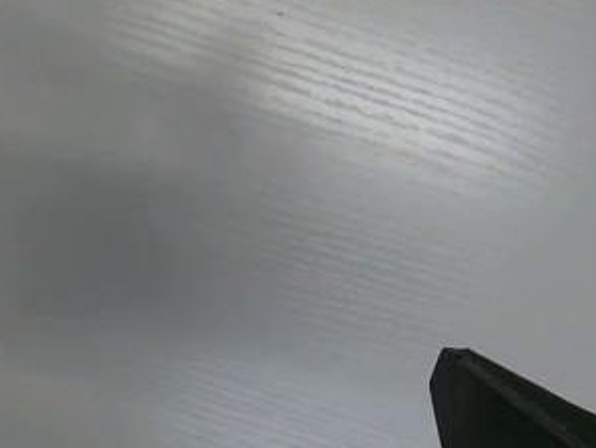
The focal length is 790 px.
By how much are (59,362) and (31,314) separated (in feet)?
0.077

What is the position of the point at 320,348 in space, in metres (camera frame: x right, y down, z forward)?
(0.008, 0.052, 0.329)

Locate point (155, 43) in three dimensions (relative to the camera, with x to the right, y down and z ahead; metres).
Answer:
(-0.055, -0.069, 0.300)

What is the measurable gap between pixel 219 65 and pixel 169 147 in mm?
37

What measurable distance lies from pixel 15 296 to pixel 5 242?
0.075 feet

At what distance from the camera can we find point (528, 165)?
324 millimetres

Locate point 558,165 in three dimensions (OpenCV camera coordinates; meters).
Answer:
(0.102, -0.023, 0.325)

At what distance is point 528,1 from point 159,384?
0.210m

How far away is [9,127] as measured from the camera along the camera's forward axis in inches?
11.82

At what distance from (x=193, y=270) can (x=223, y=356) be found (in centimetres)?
3.9

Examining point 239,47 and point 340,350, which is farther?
point 340,350

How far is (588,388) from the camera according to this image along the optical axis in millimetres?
344

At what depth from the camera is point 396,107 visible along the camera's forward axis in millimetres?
314

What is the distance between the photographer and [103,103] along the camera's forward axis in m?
0.302

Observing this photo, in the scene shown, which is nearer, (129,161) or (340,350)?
(129,161)

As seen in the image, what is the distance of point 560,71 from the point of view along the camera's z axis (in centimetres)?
31.8

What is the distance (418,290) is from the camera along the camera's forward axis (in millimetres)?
329

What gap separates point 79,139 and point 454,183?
0.489ft

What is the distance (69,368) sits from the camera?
320 millimetres

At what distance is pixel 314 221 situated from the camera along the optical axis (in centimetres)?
31.9
